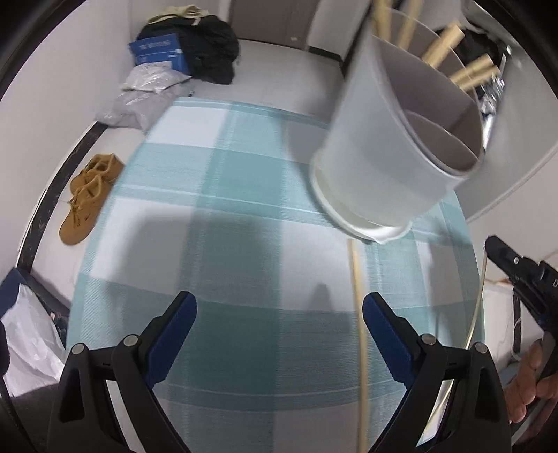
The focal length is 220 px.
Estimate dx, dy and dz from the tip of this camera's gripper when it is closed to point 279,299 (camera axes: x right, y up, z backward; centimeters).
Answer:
(0.1, -0.8, -1.4)

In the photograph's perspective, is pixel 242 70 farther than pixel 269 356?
Yes

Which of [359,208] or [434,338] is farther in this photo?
[359,208]

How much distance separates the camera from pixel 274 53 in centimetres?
137.0

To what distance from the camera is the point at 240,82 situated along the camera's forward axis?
3.281 feet

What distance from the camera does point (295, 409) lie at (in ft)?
0.365

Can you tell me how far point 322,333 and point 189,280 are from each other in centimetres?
10.0

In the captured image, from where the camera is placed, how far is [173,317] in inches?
3.20

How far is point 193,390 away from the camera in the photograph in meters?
0.104

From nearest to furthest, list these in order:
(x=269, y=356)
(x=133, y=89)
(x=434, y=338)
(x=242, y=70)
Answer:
(x=434, y=338)
(x=269, y=356)
(x=133, y=89)
(x=242, y=70)

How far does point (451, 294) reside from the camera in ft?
0.584

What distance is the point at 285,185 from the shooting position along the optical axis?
189 mm

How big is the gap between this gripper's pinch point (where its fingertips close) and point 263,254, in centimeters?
3.6

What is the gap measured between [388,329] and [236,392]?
0.332 feet

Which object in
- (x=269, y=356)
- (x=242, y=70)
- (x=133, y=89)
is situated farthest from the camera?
(x=242, y=70)

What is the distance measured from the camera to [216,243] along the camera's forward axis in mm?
152

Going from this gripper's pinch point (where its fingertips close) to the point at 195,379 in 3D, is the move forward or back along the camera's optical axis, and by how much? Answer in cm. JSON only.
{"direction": "back", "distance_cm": 2.2}

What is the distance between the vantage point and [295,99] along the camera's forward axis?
3.306 feet

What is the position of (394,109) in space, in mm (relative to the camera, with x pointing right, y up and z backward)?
(58, 64, -82)

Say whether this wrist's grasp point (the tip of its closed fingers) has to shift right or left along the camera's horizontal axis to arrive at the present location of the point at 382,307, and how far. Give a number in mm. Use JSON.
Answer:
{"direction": "right", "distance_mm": 50}

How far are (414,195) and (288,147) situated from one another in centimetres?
14.1

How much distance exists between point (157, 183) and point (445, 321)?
310 millimetres

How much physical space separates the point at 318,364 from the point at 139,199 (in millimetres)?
189

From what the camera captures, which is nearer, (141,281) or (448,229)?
(141,281)

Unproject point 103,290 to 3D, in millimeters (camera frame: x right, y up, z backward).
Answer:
(-128, -38, -114)

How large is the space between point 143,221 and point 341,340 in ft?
0.576

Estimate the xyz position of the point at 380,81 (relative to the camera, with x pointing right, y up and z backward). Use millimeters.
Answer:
(52, 80, -79)
